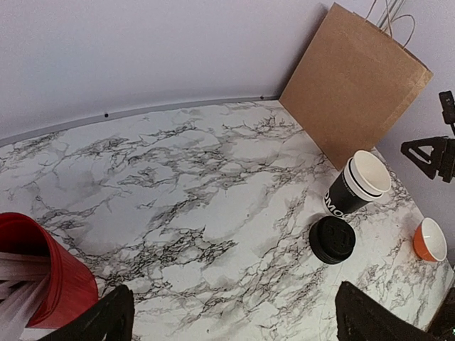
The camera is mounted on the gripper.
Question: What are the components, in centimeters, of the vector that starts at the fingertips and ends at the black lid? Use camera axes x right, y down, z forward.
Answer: (17.4, 5.3, 29.2)

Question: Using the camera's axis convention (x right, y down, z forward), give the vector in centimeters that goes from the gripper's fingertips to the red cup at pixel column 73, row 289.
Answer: (-15.7, 5.9, 9.0)

